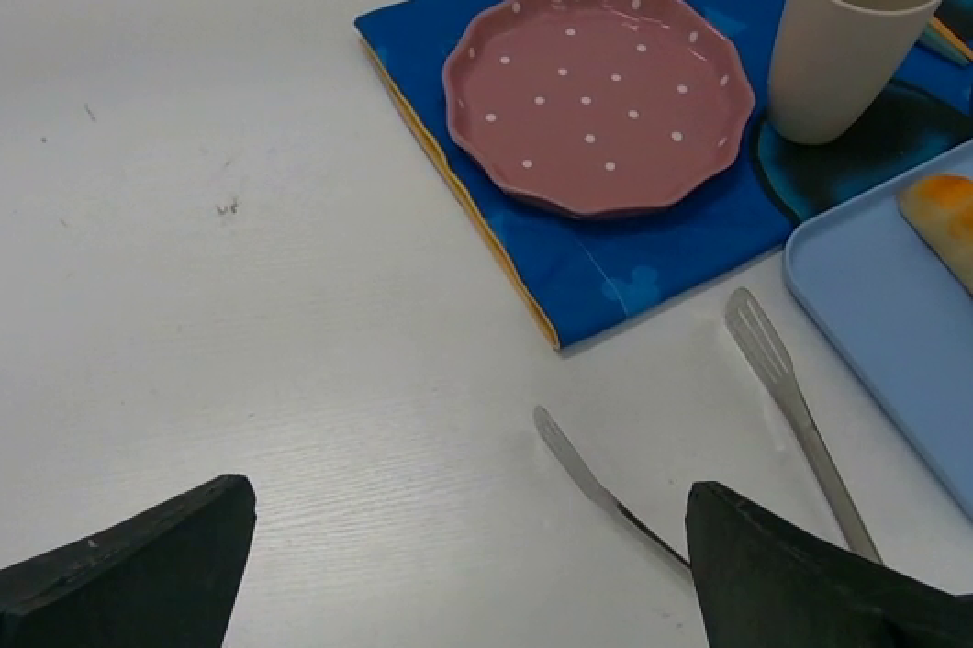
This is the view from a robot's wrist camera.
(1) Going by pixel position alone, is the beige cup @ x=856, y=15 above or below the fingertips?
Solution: Above.
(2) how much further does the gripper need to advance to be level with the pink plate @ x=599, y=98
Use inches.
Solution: 14.5 in.
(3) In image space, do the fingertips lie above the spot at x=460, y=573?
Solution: Yes.
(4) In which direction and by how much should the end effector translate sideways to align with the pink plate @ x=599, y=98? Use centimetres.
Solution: Right: 7.3 cm.
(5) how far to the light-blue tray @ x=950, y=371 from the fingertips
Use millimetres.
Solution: 363 mm.
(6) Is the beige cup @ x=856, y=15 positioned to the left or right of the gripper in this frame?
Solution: Right.
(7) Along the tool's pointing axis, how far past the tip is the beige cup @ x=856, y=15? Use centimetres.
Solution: 30.7 cm.
